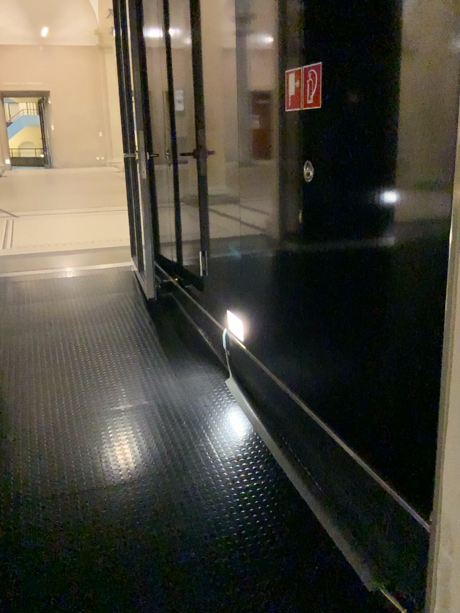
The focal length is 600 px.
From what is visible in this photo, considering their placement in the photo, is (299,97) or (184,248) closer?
(299,97)

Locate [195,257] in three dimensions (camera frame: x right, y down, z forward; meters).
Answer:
(-0.26, -0.37, 4.50)

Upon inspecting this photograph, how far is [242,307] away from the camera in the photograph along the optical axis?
330cm

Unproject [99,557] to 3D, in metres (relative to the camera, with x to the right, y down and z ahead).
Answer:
(-0.45, 0.86, 2.09)

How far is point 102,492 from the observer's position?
2.41m

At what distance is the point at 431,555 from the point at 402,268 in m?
0.84

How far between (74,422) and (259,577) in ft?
4.22

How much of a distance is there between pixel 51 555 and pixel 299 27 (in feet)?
6.74

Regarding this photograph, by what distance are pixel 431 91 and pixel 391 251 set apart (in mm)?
443

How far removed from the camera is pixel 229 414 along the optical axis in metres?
3.00

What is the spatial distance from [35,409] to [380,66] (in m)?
2.28

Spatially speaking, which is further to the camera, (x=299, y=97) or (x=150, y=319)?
(x=150, y=319)

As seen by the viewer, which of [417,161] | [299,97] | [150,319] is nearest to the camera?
[417,161]

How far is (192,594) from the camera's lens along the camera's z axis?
193 centimetres

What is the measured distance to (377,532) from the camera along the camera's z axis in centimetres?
204

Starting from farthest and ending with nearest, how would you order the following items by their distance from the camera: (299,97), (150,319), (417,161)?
1. (150,319)
2. (299,97)
3. (417,161)

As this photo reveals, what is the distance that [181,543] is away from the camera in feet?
7.03

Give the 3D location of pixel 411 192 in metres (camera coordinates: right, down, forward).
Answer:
(0.49, -0.31, 1.61)

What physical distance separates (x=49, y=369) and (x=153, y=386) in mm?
672

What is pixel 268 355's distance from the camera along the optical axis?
294cm

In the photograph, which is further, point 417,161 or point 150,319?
point 150,319

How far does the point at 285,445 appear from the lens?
8.88 ft

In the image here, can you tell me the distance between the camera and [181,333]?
402 centimetres
